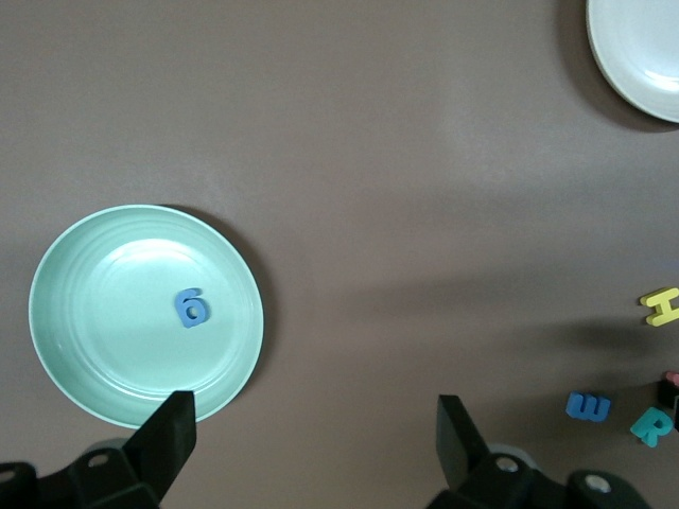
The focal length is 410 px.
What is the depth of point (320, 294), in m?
0.377
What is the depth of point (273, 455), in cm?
39.6
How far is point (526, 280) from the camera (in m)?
0.381
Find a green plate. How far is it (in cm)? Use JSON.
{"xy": [117, 339], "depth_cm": 37.1}
